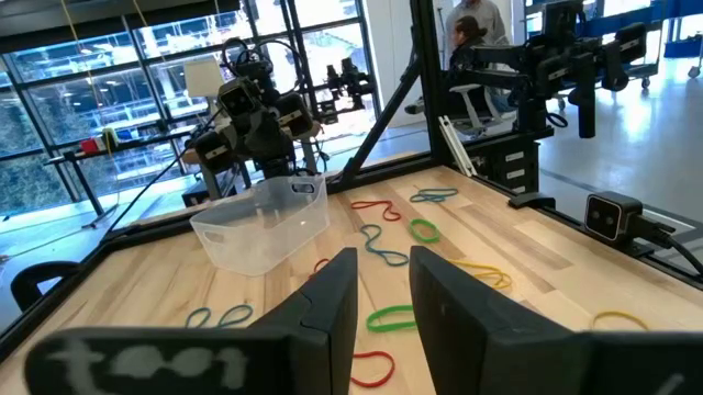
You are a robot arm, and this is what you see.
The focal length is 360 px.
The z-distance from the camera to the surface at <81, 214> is 368 cm.
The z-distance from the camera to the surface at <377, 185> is 76 cm.
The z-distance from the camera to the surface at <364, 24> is 380 cm.
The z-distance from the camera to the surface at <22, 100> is 336 cm.
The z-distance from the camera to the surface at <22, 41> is 322 cm.
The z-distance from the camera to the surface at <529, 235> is 46 cm.
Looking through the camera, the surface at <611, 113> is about 356 cm away.
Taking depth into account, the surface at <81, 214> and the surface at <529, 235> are 445 cm apart.
